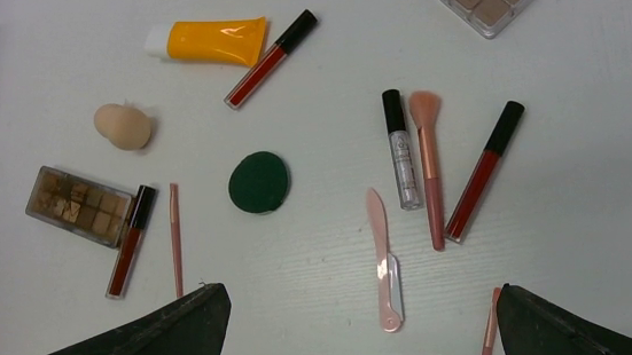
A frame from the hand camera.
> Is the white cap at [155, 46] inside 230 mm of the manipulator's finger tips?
no
